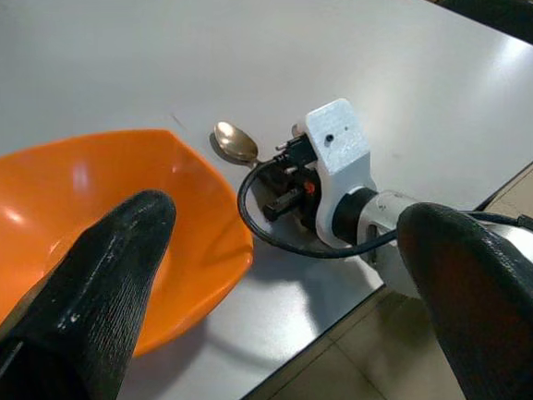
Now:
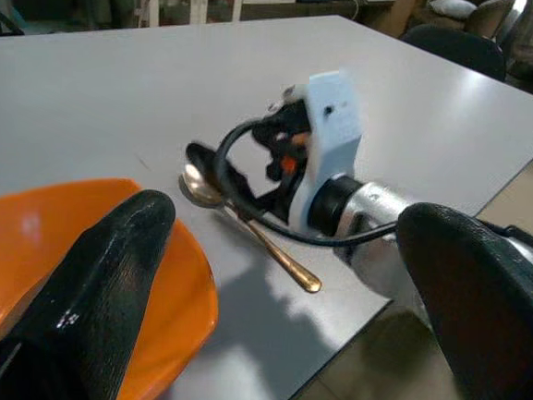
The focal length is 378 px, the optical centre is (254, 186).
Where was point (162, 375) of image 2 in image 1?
[200, 308]
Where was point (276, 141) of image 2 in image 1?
moved
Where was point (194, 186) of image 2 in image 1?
[225, 142]
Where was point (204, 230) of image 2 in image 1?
[235, 186]
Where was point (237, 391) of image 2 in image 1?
[266, 333]
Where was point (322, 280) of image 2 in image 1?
hidden
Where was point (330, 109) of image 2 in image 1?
moved
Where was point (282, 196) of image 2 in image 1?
moved
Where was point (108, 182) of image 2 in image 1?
[145, 134]
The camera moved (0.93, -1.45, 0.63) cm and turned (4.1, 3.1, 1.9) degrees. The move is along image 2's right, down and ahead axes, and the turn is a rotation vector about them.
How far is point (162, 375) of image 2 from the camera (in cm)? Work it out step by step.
In image 1: (200, 308)
Lens distortion: small
With the camera's turn undone = (200, 308) rotated by (-4.1, -3.1, -1.9) degrees = (182, 342)
Shift in y = 342 − 375 = -33 px
Pixels from centre = 342 − 186 = 156 px
Depth = (focal length × move down − pixels from centre × move ahead) / shift = (378 × (-1.45) − 156 × 0.63) / (-33) = (-548.1 − 98.28) / (-33) = -646.38 / (-33) = 19.6 cm
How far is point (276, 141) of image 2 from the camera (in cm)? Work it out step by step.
In image 1: it moved, so can't triangulate
Depth ≈ 25.8 cm
